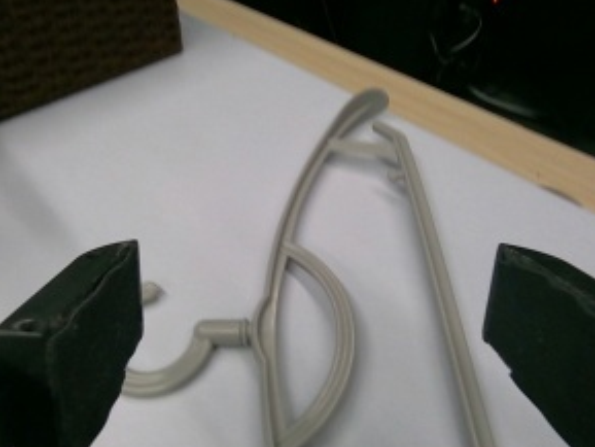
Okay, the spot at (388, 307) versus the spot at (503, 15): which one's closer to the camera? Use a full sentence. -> Comparing the spot at (388, 307) with the spot at (503, 15), the nearer to the camera is the spot at (388, 307).
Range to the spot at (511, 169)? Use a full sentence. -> The camera sees the spot at (511, 169) at a depth of 0.368m.
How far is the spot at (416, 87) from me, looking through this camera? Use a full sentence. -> The estimated depth of the spot at (416, 87) from the camera is 0.453m.
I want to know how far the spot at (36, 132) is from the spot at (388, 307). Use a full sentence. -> Going straight from the spot at (36, 132) to the spot at (388, 307) covers 0.307m.
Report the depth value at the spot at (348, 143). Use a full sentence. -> In camera coordinates, the spot at (348, 143) has a depth of 0.345m.
